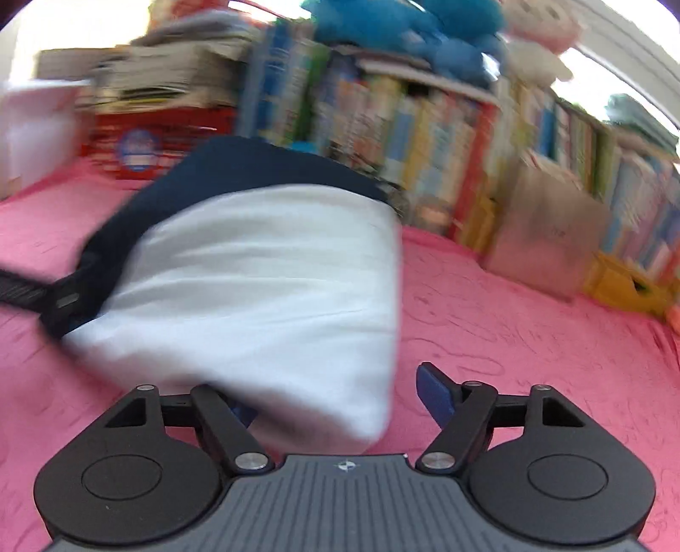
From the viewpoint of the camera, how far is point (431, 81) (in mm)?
365

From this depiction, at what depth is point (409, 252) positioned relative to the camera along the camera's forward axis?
387 millimetres

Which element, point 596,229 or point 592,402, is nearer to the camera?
point 592,402

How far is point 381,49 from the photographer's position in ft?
1.19

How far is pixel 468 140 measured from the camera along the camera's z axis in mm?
404

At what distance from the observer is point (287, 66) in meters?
0.36

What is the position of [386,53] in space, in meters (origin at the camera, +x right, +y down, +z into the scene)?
(0.059, -0.341, 0.361)

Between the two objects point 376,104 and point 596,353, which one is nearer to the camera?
point 596,353

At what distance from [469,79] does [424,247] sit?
0.27 meters

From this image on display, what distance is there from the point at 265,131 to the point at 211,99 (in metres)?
0.10

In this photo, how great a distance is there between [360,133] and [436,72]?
153 mm

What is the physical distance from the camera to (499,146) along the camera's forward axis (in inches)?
15.80

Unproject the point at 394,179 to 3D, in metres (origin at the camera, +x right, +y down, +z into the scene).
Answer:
(0.072, -0.168, 0.452)

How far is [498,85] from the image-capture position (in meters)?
0.38

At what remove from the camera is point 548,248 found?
14.58 inches

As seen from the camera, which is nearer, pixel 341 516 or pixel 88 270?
pixel 341 516

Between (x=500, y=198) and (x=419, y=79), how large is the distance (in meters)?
0.20
